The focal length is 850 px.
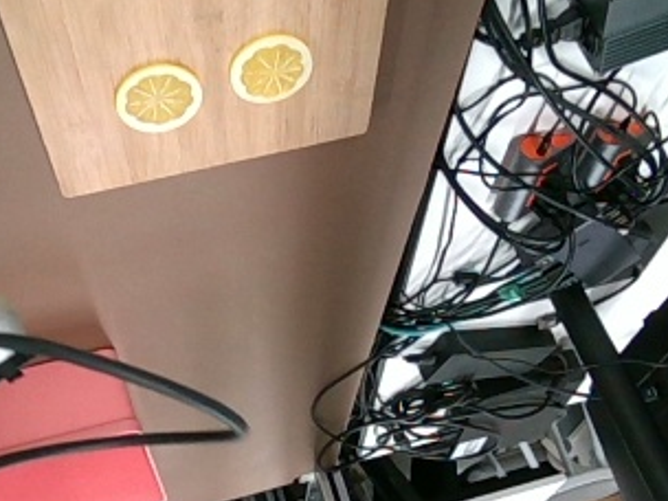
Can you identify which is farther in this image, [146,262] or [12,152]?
[146,262]

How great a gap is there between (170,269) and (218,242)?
5.4 centimetres

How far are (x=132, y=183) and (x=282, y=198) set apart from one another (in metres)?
0.151

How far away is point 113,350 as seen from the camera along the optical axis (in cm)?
88.4

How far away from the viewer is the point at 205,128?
0.633 metres

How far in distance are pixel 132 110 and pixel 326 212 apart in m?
0.253

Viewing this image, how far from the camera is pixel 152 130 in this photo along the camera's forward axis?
61.8 cm

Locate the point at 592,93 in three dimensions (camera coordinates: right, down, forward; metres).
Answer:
(0.225, -0.135, 0.775)

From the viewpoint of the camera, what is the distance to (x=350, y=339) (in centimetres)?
105.2

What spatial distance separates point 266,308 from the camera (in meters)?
0.920

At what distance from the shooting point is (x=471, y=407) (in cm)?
127.9

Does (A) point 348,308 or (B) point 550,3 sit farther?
(A) point 348,308

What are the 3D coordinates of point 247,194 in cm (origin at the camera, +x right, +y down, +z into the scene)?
(-7.5, -4.7, 74.1)

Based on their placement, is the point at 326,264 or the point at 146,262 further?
the point at 326,264

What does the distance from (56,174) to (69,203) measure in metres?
0.050

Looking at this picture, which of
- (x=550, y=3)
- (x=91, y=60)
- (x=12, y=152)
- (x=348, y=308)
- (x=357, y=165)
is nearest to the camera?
(x=91, y=60)

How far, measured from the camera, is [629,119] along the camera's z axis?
820 millimetres

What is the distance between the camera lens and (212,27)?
0.557 meters

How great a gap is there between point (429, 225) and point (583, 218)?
0.152m

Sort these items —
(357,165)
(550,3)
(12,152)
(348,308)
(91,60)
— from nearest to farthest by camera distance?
1. (91,60)
2. (12,152)
3. (550,3)
4. (357,165)
5. (348,308)

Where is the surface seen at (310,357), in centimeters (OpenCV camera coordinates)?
(-2.9, 13.4, 105.3)

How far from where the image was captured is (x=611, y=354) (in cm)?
99.7

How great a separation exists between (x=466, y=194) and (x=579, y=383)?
60.0 cm
